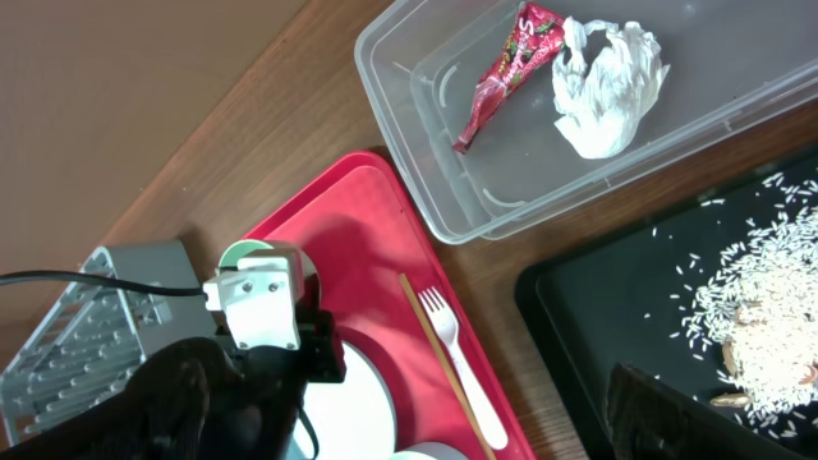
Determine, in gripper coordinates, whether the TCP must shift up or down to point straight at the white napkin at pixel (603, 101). up
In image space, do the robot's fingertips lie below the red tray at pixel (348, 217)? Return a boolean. True
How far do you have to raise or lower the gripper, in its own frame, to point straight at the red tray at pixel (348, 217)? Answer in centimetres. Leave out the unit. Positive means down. 10.9
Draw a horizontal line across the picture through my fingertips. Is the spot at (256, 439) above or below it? Below
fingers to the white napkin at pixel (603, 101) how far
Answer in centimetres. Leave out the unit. 28.0
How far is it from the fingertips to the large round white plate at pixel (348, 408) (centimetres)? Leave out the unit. 40.8
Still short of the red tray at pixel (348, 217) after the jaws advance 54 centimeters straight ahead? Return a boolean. False
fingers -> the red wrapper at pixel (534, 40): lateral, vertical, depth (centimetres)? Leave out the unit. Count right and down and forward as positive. [10.5, -7.1, 30.4]
